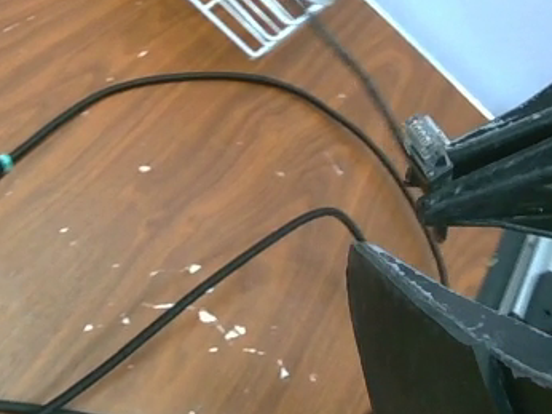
Distance of the spot at (541, 79) from the lens?
Answer:
73.8 centimeters
Is the spot at (367, 112) less than 40 centimeters away from where the picture was taken? Answer yes or no.
Answer:
no
Give me the depth of the spot at (252, 226).
Answer:
49.5 centimeters
